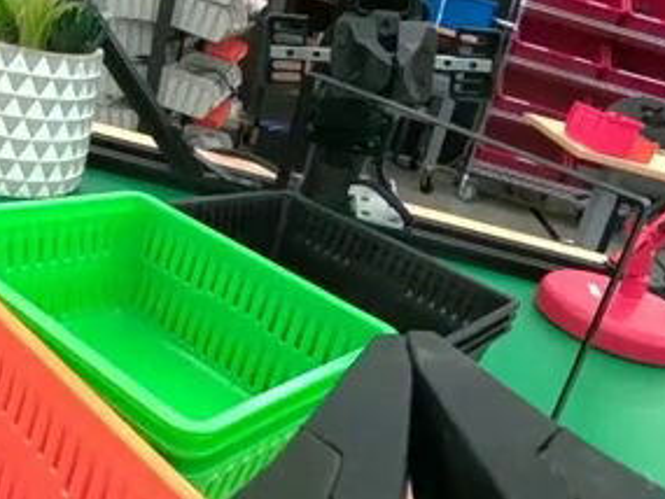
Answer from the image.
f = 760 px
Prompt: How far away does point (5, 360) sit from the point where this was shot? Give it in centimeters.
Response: Around 22.5 centimetres.

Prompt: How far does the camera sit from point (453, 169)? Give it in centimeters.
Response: Approximately 496.4 centimetres.

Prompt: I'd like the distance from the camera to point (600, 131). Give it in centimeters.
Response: 255.6 centimetres.

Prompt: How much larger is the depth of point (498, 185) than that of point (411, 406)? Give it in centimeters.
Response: Looks like 488.5 centimetres.

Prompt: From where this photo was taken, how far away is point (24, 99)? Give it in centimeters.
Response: Roughly 58.0 centimetres from the viewpoint.

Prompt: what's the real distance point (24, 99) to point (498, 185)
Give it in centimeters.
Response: Best guess: 459.3 centimetres.

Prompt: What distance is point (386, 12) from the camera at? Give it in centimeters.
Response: The depth is 59.1 centimetres.

